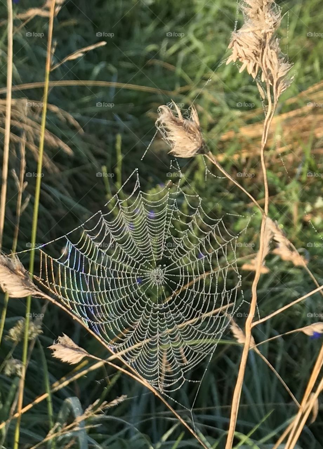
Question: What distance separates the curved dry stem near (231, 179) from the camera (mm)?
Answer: 582 mm.

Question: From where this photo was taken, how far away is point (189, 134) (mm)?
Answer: 570 mm.

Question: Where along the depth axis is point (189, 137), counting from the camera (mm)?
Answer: 570 mm.

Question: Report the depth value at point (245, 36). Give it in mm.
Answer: 571 mm.

